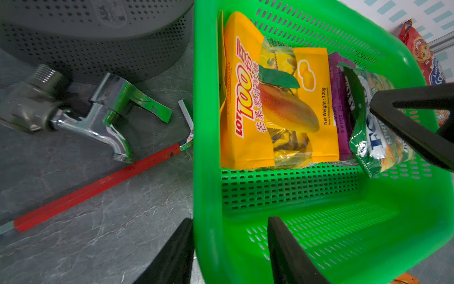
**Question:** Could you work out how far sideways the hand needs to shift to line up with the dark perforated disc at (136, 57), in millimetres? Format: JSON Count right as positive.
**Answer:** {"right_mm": -103}

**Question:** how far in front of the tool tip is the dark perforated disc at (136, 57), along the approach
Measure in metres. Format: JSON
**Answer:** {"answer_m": 0.134}

